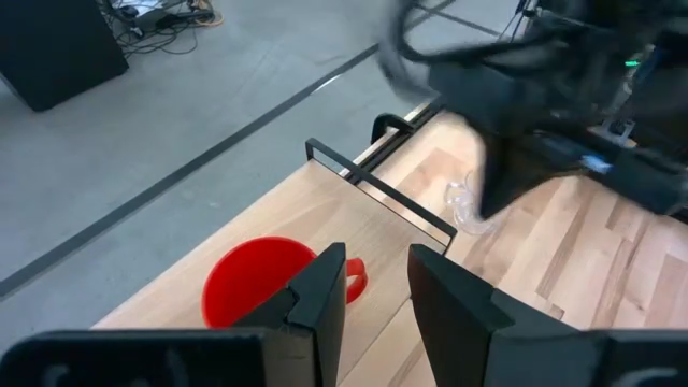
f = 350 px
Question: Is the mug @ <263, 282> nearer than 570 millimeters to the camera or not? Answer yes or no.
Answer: yes

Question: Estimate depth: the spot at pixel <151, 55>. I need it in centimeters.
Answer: 232.0 centimeters

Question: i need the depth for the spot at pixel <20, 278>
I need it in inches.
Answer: 51.6 inches

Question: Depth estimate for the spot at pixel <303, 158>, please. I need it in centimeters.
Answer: 175.0 centimeters

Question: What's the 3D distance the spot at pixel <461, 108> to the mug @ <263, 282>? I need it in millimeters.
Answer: 199 millimeters

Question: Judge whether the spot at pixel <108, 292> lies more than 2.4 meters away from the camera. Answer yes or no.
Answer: no

